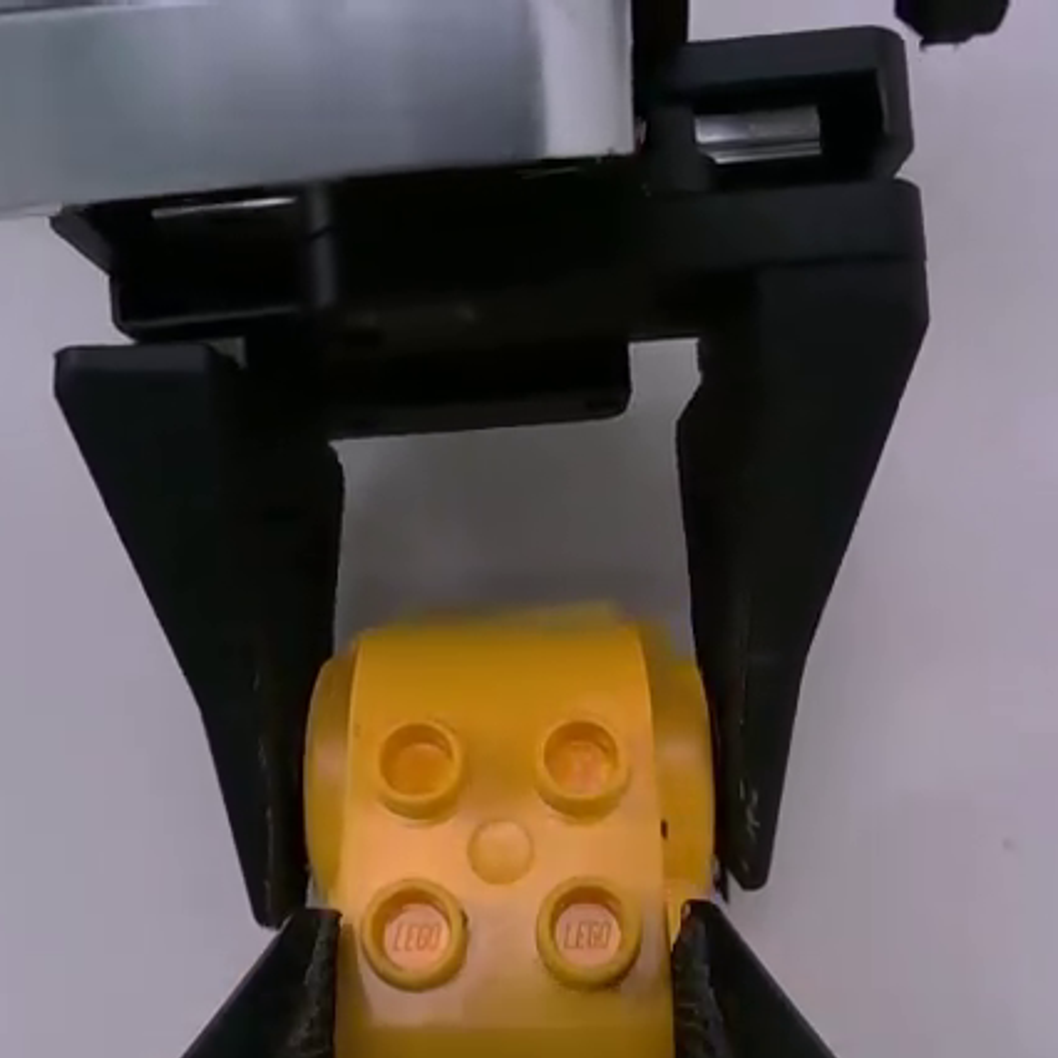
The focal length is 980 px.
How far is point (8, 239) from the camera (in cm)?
22.8
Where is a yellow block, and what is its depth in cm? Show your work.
Position in the image: (510, 771)
Opposite edges: (324, 901), (686, 901)
Size in pixels = 686 - 324 = 362 px
True size ≈ 3.5 cm
Distance = focal length · true size / size in pixels = 980 · 3.5 / 362 = 9.5 cm
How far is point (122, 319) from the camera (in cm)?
10.9
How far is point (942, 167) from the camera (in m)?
0.228
